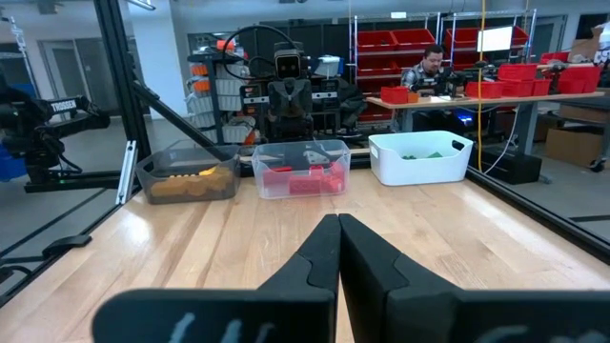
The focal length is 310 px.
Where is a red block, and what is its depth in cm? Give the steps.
Pixel: (303, 185)
Edges: (289, 185), (320, 185)
Apparent size = 320 − 289 = 31 px
Actual size ≈ 5.8 cm
Distance from the camera = focal length × actual size / apparent size = 310 × 5.8 / 31 = 58.0 cm
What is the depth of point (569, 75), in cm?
233.3
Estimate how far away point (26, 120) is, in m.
0.620
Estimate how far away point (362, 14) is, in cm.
381.0
